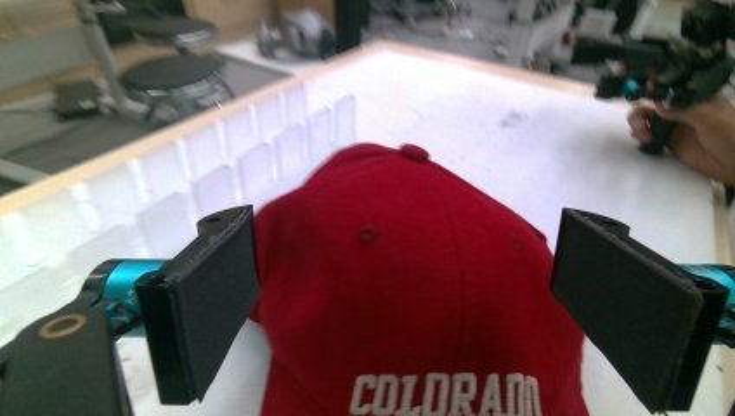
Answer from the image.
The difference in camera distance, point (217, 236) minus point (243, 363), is -14.8 centimetres.
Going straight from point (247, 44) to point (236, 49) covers 13.1 centimetres.
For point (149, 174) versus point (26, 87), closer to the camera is point (149, 174).
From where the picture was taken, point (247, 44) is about 280.1 centimetres away.
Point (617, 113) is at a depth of 50.5 centimetres.
